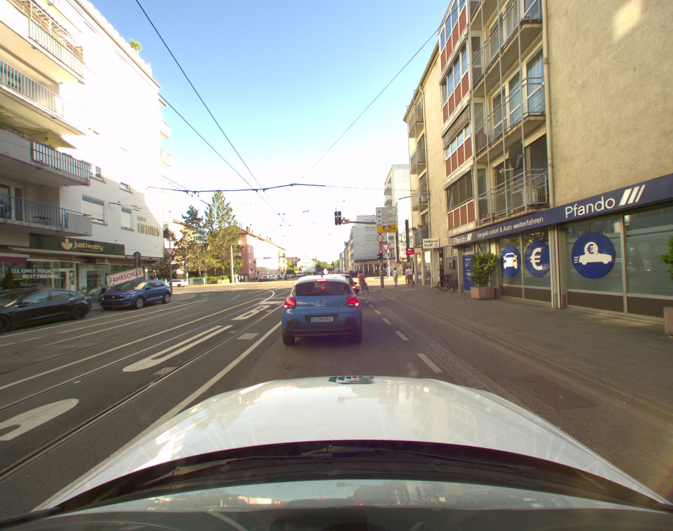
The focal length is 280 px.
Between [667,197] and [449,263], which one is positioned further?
[449,263]

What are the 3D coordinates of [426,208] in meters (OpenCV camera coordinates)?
(6.43, -3.96, 19.46)

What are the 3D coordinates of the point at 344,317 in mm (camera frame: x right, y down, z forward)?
(185, 1051, 5699)

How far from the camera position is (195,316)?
35.2 feet

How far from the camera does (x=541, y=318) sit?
264 inches

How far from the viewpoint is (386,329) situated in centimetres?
735

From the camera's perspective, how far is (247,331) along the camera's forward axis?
7.47 meters

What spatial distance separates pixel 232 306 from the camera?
13.9m

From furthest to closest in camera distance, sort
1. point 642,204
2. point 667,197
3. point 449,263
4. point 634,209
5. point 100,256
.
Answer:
point 100,256
point 449,263
point 634,209
point 642,204
point 667,197

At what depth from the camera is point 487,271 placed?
11041mm

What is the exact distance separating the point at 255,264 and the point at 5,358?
59467 millimetres

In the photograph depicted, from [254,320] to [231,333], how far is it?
1751mm

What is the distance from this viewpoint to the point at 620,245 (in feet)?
20.3

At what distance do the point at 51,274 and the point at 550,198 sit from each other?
27.2 meters

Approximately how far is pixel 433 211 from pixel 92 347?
17.5m

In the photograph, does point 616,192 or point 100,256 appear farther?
point 100,256

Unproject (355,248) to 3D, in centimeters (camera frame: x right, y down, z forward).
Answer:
(533, -432, 7418)

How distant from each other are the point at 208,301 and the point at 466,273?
47.9ft

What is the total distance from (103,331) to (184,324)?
2178 millimetres

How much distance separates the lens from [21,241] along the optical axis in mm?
14021

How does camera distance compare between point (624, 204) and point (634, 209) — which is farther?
point (634, 209)

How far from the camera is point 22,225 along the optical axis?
12724 mm

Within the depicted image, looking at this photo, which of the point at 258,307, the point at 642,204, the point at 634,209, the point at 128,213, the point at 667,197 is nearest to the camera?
the point at 667,197
